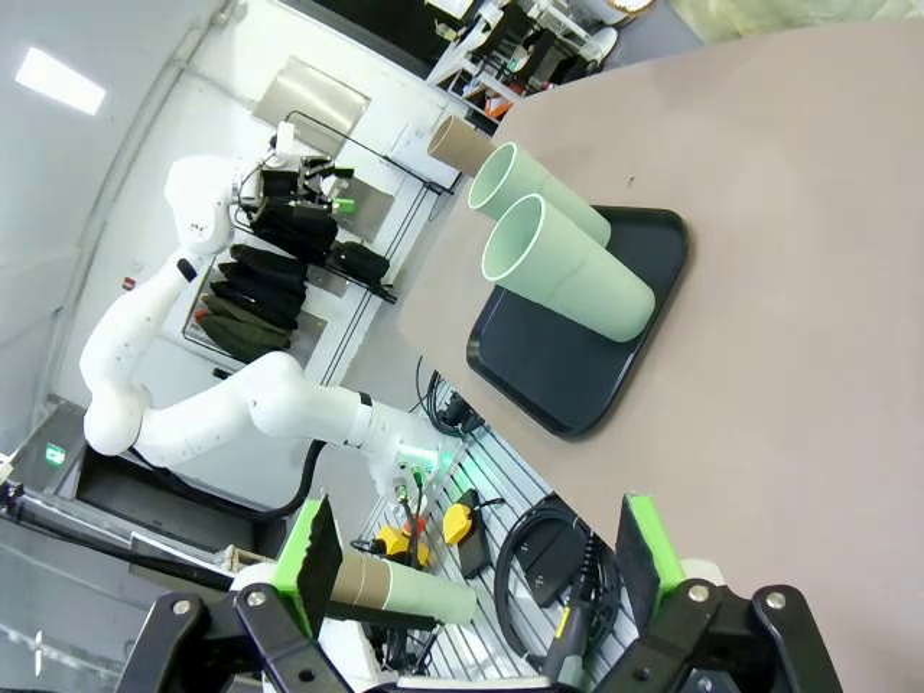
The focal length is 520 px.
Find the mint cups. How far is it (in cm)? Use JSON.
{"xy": [571, 282], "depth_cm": 44.2}
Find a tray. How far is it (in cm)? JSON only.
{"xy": [578, 377], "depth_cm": 55.5}
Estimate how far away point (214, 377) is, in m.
4.051
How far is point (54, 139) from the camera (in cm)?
208.3
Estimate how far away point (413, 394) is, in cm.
315.4
